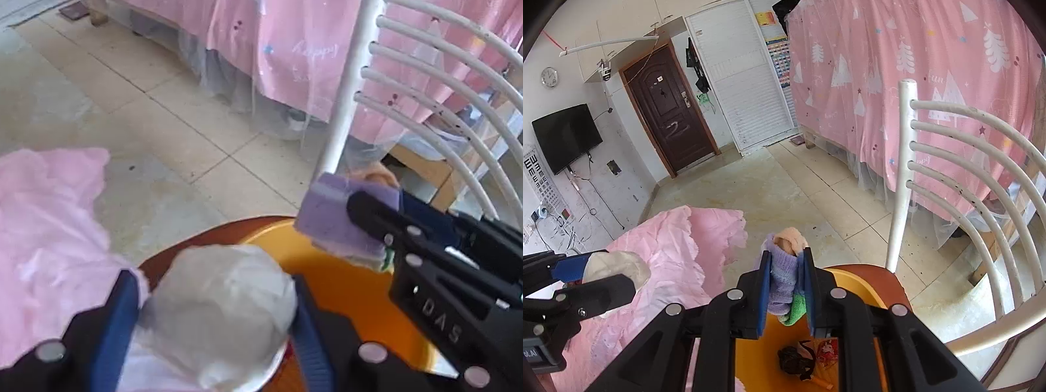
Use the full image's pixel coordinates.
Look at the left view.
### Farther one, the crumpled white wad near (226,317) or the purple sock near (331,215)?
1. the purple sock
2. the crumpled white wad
1

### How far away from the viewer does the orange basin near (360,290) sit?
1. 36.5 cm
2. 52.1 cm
1

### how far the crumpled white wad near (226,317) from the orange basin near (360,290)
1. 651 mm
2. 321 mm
2

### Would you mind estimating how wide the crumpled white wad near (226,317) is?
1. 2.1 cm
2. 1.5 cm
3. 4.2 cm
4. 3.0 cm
3

